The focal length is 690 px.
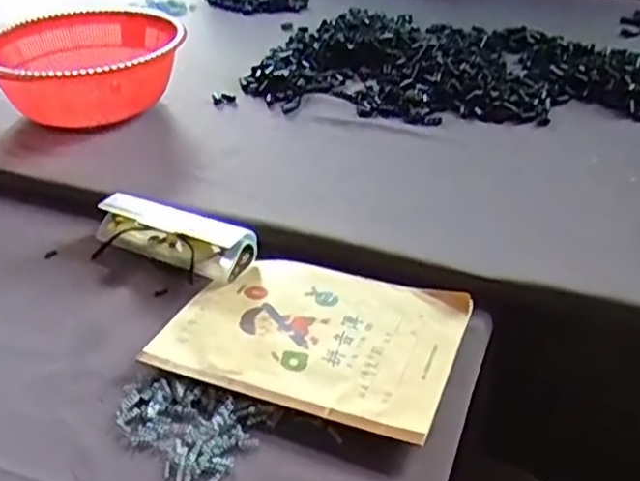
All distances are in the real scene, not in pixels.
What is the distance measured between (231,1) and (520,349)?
90.2 centimetres

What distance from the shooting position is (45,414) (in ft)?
1.543

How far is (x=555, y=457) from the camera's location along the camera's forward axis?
0.672 metres

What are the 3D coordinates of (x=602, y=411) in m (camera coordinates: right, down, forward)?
(0.248, 0.150, 0.614)

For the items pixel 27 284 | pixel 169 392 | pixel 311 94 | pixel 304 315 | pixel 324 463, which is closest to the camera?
pixel 324 463

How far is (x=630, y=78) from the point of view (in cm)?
82.3

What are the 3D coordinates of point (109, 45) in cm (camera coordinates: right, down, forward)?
(-28.4, -26.2, 91.8)

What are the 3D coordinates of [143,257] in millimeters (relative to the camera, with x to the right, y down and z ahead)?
(-157, 15, 609)

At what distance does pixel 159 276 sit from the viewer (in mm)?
585

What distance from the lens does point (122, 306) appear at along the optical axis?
0.555 m

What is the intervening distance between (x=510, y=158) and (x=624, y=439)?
328mm

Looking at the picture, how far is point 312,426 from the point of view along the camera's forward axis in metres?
0.450

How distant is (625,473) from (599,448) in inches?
1.55

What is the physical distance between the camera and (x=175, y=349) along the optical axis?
0.495m

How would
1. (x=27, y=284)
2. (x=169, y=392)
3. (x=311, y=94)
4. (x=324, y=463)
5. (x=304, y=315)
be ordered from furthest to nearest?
1. (x=311, y=94)
2. (x=27, y=284)
3. (x=304, y=315)
4. (x=169, y=392)
5. (x=324, y=463)

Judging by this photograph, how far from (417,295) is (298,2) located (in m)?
0.829

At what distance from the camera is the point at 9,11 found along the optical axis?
1.384m

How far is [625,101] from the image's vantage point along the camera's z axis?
80.8 centimetres

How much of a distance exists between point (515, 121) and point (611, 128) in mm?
106

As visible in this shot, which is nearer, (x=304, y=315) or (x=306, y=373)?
(x=306, y=373)

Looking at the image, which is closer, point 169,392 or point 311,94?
point 169,392

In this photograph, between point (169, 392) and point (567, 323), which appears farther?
point (567, 323)

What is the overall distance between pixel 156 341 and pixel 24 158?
14.60 inches
